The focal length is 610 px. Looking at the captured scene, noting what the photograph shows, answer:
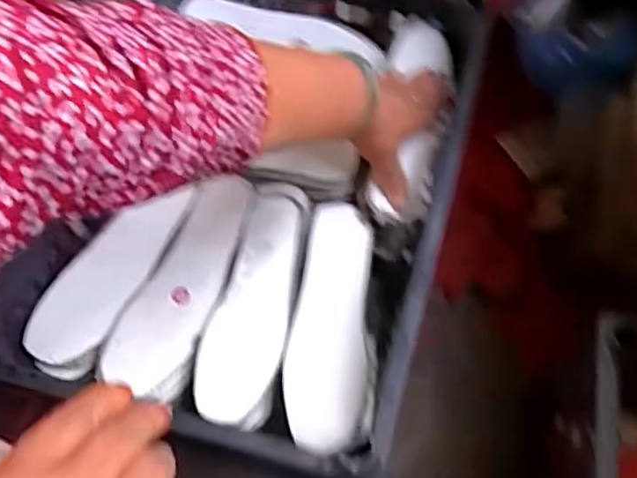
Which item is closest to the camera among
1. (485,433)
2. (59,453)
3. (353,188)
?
(59,453)

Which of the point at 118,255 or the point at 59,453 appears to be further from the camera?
the point at 118,255

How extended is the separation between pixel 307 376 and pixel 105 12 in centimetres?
33.5

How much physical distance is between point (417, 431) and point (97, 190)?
554mm

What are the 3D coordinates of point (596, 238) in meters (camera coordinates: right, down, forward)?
(0.328, 0.000, 0.716)

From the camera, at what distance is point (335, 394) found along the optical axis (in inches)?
20.19

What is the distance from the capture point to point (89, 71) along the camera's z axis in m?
0.27

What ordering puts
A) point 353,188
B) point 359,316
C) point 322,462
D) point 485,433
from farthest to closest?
1. point 485,433
2. point 353,188
3. point 359,316
4. point 322,462

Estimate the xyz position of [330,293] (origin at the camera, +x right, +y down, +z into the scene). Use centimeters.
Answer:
(1.1, 5.0, 56.0)

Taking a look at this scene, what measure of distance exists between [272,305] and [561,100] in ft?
1.50

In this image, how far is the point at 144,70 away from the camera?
29.7cm

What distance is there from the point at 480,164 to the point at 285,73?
0.47m

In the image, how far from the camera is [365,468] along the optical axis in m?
0.42

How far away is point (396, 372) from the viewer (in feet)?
1.51

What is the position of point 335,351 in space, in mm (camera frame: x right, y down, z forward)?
(15, 99, 536)

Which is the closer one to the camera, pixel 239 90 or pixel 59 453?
pixel 59 453

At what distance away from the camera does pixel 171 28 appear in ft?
1.06

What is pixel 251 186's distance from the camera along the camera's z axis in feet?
2.03

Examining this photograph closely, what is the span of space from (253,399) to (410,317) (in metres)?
0.15

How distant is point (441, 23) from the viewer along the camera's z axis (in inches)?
25.08

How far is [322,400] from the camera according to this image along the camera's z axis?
1.674 feet

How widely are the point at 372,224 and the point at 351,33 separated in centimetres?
21.7

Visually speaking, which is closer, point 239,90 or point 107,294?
point 239,90
